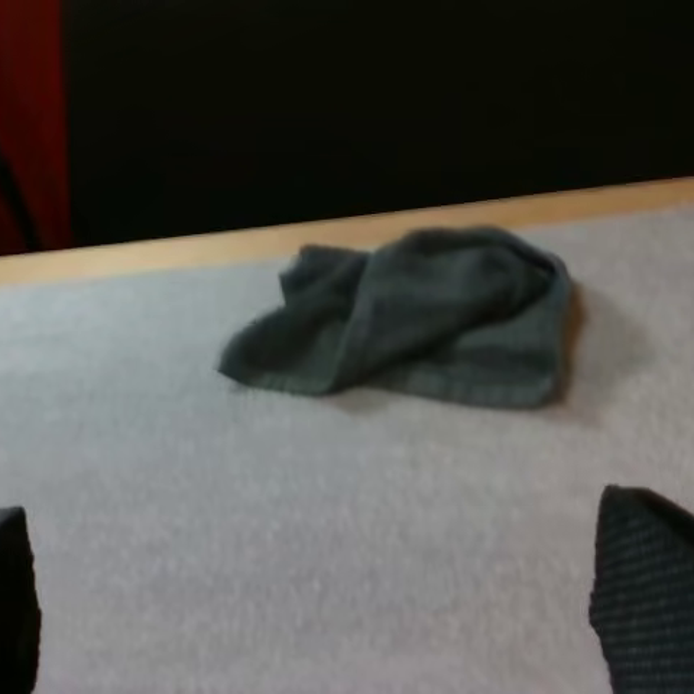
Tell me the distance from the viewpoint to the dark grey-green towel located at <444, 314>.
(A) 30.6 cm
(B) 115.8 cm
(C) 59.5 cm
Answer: C
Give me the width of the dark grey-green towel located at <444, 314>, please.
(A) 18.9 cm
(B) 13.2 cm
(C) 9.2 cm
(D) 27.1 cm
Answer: A
